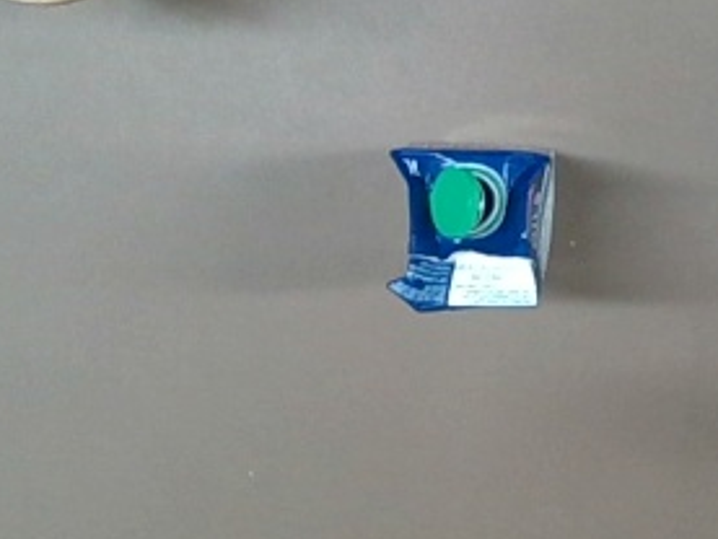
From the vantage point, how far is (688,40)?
59.3 centimetres

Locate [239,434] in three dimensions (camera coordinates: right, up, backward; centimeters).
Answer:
(-7.5, -10.8, -67.7)

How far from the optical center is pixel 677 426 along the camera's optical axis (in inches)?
24.59

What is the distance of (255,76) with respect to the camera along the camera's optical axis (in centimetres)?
64.4

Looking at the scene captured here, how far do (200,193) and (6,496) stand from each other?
246mm

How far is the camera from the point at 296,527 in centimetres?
67.9

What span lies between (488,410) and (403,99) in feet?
0.673

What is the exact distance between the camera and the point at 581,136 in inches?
24.11

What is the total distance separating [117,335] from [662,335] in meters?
0.352

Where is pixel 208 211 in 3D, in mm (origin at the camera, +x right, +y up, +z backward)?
(-92, 37, -661)

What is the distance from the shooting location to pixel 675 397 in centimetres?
62.2

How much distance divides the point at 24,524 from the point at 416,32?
0.418 m

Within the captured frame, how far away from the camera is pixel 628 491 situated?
636mm

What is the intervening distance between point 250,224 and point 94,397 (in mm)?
157

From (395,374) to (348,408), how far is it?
3.8 centimetres

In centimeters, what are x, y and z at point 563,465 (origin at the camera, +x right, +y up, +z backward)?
(13.4, -12.7, -64.1)

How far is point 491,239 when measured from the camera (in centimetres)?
43.3

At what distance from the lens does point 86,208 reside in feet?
2.215
